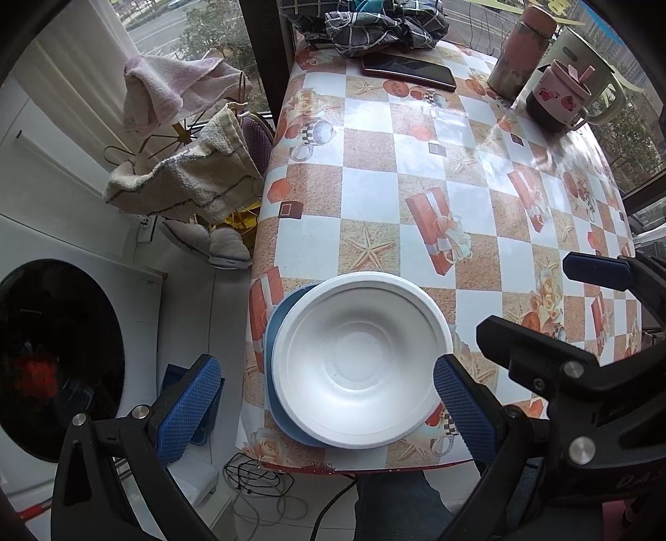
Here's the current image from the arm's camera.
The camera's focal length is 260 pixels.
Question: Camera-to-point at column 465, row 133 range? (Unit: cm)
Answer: 27.2cm

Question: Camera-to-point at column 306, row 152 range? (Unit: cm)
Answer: 26.1cm

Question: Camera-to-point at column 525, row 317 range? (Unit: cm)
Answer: 22.9cm

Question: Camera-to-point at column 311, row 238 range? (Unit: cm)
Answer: 24.5cm

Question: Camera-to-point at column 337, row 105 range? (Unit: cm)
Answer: 27.8cm

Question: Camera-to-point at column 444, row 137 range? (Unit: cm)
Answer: 27.1cm

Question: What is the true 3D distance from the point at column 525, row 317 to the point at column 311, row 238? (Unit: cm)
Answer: 25.6cm

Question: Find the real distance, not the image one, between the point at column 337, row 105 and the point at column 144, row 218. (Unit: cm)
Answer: 95.1cm

